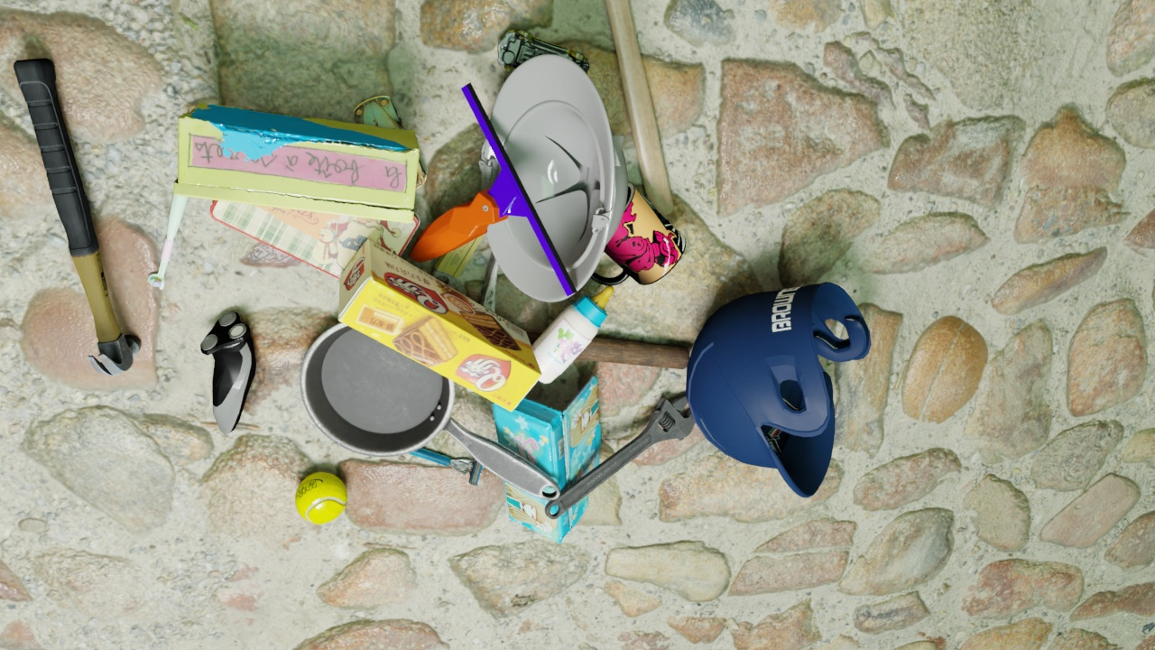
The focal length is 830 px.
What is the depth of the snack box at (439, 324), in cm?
94.1
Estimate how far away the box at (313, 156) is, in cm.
82.3
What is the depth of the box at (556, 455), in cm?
112.6
